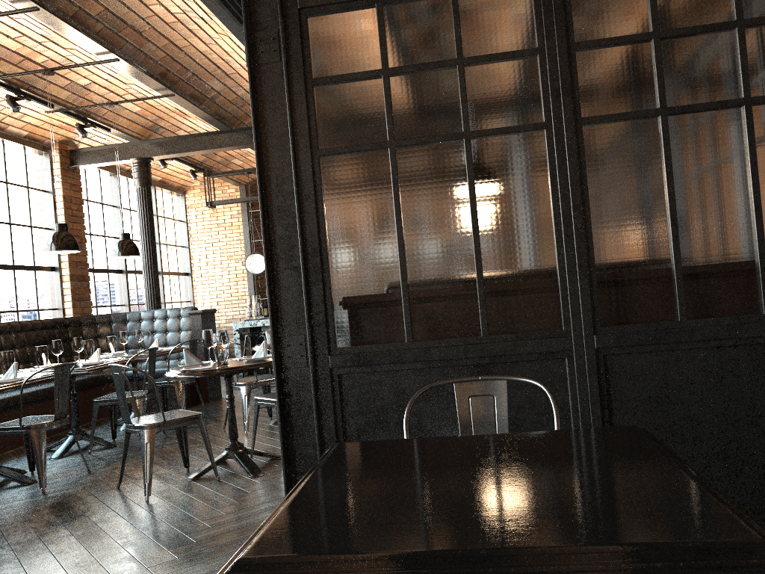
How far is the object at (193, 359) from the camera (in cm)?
470.7
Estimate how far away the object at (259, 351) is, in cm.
481.3
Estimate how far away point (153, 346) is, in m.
6.990
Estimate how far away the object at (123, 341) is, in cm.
693.3
